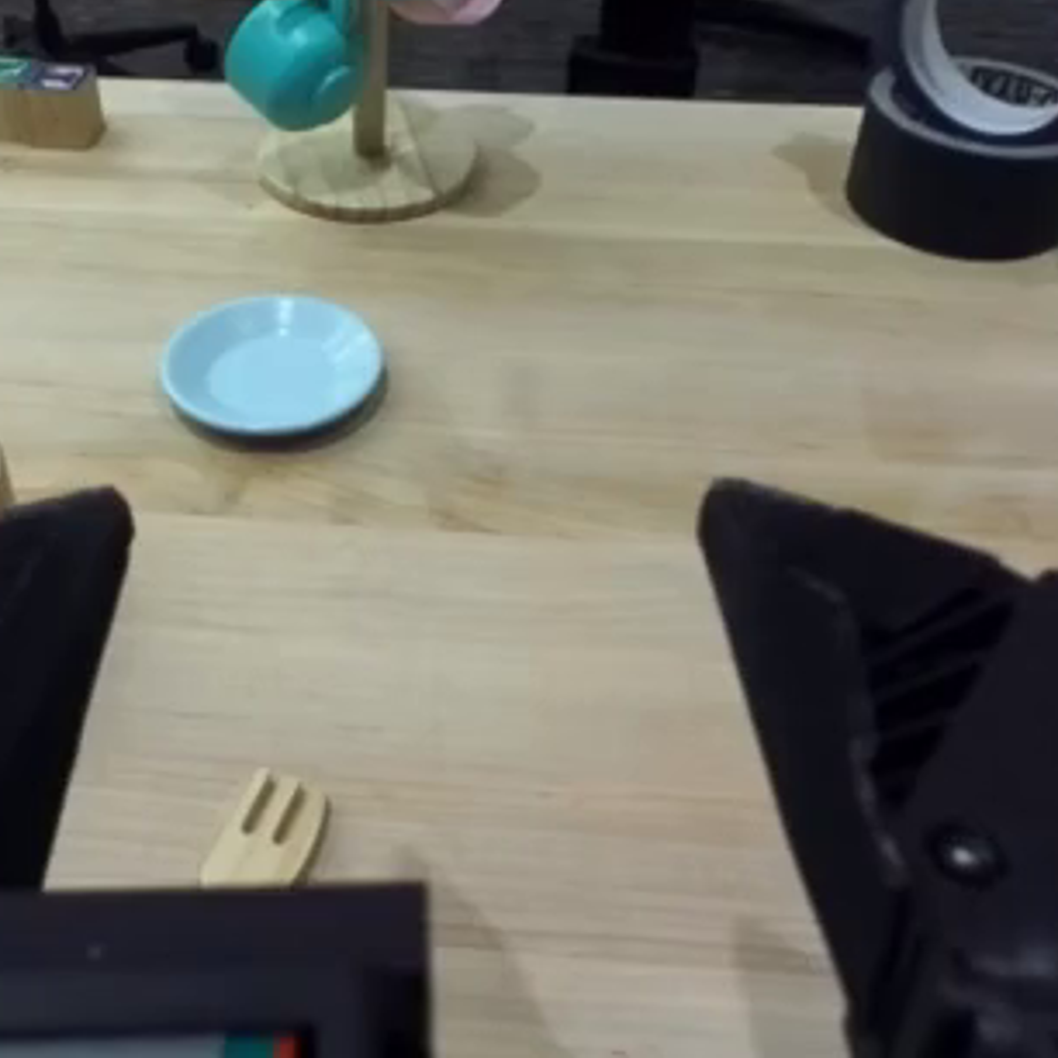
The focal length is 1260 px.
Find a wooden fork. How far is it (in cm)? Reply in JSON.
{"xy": [271, 834], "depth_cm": 31.5}
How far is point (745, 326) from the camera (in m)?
0.487
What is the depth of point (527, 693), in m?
0.352
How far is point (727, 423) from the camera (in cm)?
44.3
